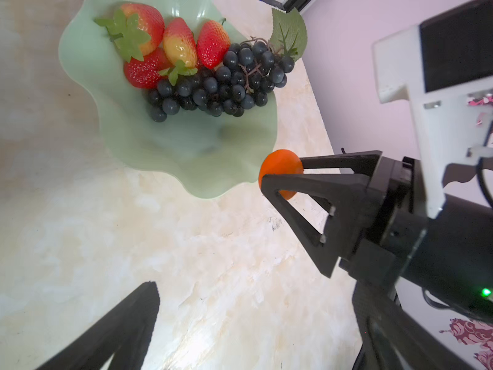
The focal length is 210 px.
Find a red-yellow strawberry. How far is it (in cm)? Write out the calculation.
Pixel: (178, 36)
Endpoints: (173, 20), (183, 61)
Span in the image = sqrt((183 - 173)^2 + (61 - 20)^2) = 42 px
True span: about 4.5 cm
Depth = focal length * true span / span in the image = 210 * 4.5 / 42 = 22.5 cm
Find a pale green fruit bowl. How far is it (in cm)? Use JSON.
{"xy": [211, 150], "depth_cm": 27.9}
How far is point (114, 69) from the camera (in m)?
0.205
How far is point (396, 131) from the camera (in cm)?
47.1
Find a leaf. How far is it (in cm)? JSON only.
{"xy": [289, 32], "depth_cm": 27.0}
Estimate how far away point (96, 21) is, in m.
0.171
